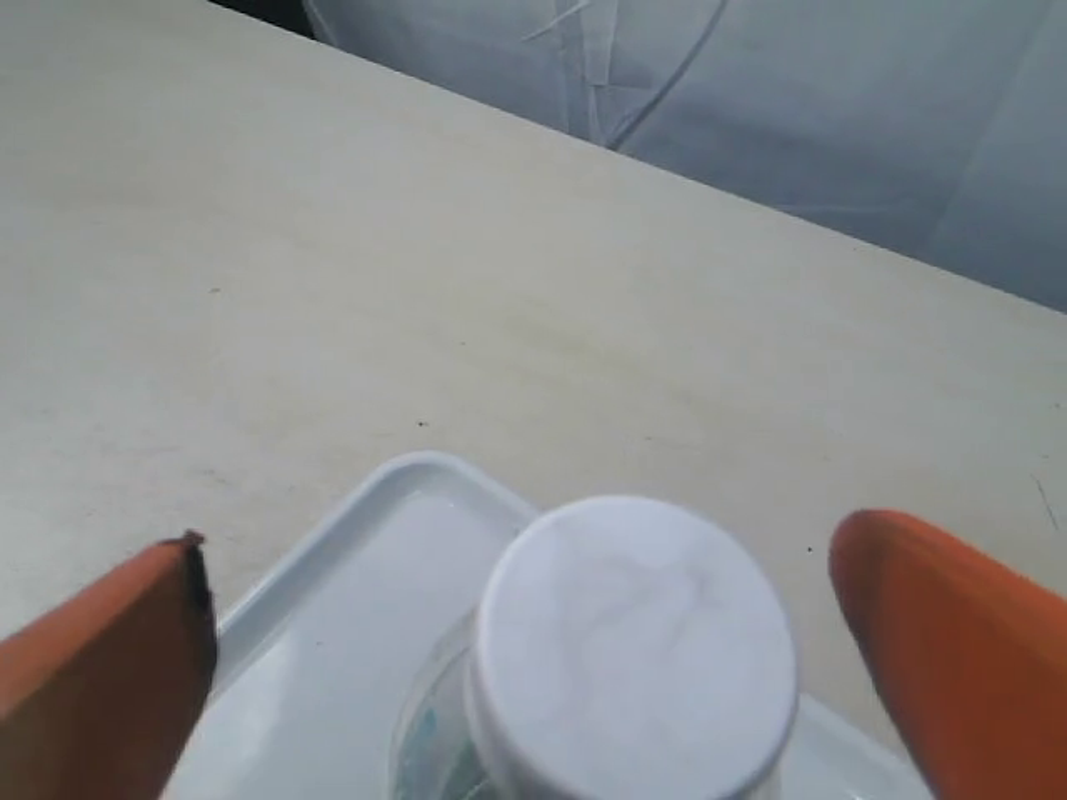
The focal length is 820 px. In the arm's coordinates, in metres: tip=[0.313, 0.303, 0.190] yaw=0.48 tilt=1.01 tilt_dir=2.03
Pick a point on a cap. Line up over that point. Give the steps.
Cap: at (632, 642)
Spot straight below the gripper: (541, 598)
Gap right in the image: about 0.008 m
Gap up in the image: about -0.014 m
Image right, in the arm's axes = (cos(yaw), sin(yaw)) = (cos(0.48), sin(0.48)) = (0.887, 0.462)
Image up, in the arm's axes = (-sin(yaw), cos(yaw)) = (-0.462, 0.887)
Move = gap right * image right + gap up * image up = 0.008 * (0.887, 0.462) + (-0.014) * (-0.462, 0.887) = (0.014, -0.009) m
Goal = tip + move = (0.313, 0.303) + (0.014, -0.009) = (0.327, 0.294) m
Length of the move = sqrt(0.014^2 + (-0.009)^2) = 0.017 m
Lined up to begin with (within 0.02 m)? 0.017 < 0.02, so yes
